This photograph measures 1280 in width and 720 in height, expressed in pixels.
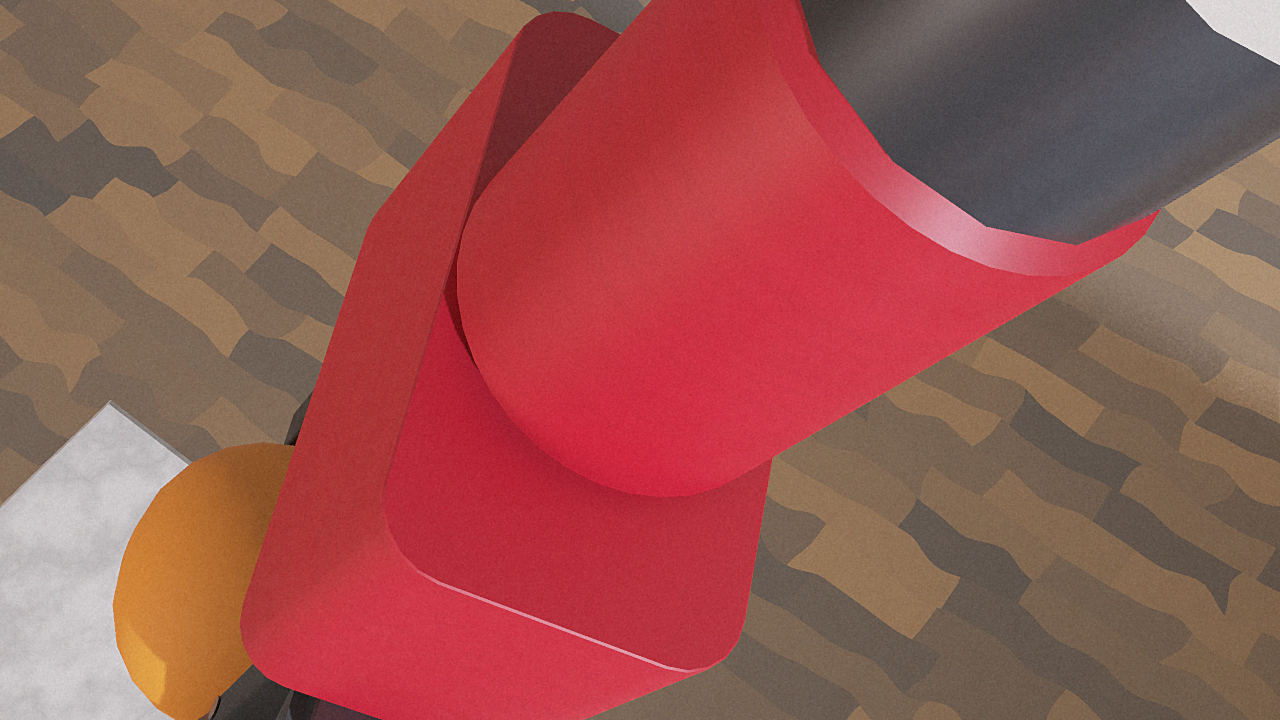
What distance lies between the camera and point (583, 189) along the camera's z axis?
6.97 inches

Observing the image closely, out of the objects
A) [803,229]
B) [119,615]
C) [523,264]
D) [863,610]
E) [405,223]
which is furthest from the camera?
[863,610]

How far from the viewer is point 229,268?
1.674 m

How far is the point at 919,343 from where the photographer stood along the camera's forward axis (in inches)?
6.55

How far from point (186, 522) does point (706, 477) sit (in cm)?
15.5

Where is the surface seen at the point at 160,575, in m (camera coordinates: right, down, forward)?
(-0.093, 0.042, 0.320)

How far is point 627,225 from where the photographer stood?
17.1 centimetres

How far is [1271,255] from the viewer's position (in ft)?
5.550

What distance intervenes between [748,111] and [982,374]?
4.941 feet

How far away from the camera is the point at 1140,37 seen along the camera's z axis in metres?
0.125

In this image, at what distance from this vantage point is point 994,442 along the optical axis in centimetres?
158.4

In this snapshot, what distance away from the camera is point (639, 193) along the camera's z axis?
16.8cm

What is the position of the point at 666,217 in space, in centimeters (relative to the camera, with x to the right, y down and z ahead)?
(0.3, -1.4, 16.6)

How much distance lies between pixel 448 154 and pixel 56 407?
1.459 meters

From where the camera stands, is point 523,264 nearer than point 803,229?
No

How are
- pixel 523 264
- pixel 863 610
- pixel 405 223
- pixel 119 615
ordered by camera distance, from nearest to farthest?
1. pixel 523 264
2. pixel 405 223
3. pixel 119 615
4. pixel 863 610

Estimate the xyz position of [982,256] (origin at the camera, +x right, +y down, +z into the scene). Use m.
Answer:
(0.031, -0.009, 0.149)

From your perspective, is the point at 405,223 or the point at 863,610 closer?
the point at 405,223

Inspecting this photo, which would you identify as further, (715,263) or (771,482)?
(771,482)

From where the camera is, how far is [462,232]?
0.700 ft

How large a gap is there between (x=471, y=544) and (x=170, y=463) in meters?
0.399

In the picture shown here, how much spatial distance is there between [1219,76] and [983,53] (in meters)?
0.018

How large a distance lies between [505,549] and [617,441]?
0.065 feet
